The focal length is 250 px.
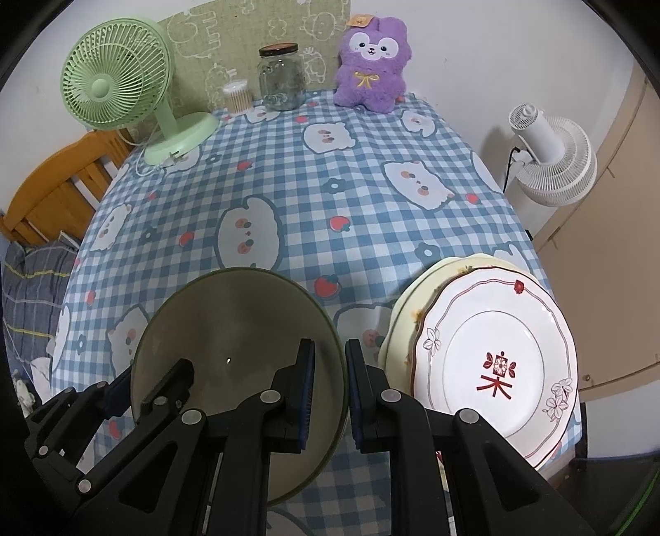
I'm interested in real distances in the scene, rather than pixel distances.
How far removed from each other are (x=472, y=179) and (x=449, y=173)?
0.126 feet

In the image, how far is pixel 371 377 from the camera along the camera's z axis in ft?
0.30

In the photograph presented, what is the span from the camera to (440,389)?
0.16m

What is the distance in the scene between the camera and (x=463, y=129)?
553 mm

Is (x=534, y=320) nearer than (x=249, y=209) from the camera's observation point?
Yes

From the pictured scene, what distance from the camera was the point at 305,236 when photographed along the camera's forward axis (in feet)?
0.88

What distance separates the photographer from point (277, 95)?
376 millimetres

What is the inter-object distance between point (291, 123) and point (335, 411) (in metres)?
0.45

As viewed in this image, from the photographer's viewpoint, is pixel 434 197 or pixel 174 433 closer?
pixel 174 433

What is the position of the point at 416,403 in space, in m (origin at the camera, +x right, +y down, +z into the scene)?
(0.029, 0.039, 0.073)

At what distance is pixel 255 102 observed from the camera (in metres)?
0.44

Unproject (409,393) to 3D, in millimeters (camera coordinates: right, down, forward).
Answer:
(54, 73, 151)

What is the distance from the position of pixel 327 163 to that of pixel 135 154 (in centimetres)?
46.0

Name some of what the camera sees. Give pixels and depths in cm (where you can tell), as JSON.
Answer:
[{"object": "white floor fan", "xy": [549, 161]}, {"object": "cream plate", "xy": [417, 297], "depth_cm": 18.9}, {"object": "red motif", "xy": [495, 363], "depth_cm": 17.4}]

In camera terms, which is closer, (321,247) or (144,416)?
(144,416)

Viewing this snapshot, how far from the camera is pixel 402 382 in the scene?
15.7cm

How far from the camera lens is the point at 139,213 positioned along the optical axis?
0.30m

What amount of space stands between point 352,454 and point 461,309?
148 mm
